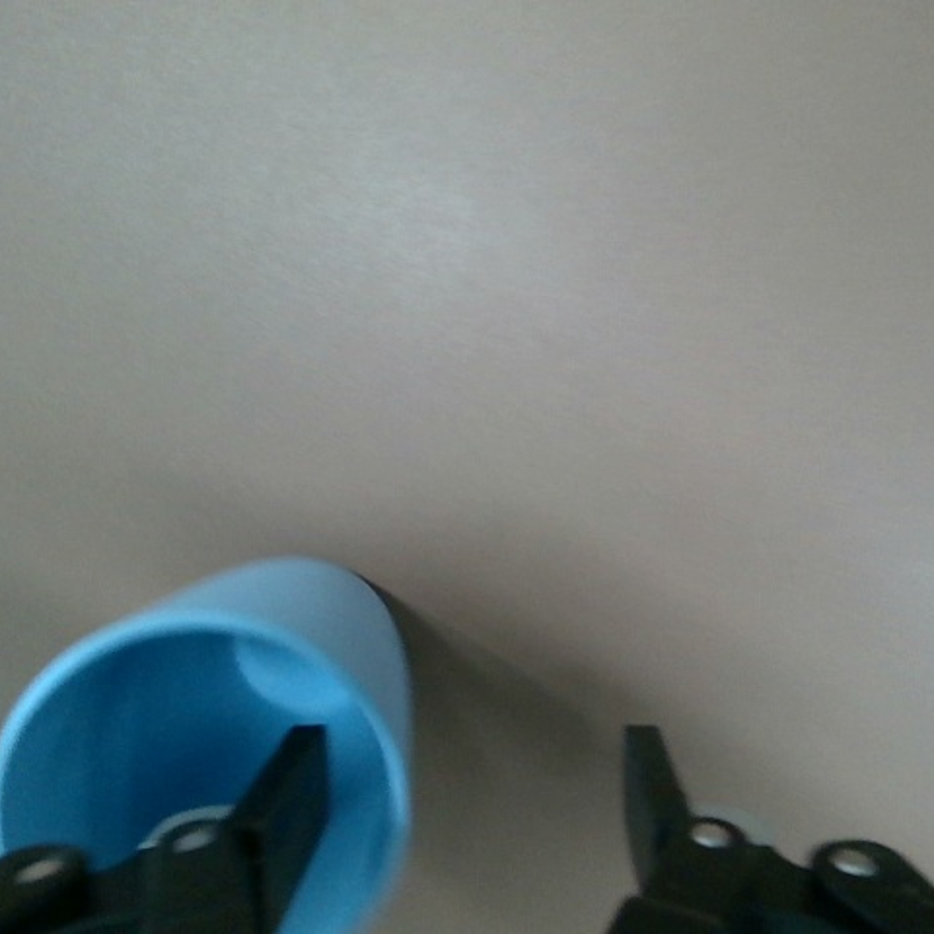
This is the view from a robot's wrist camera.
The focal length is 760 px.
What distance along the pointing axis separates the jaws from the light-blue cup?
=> 2.8 centimeters
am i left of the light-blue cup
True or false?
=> False
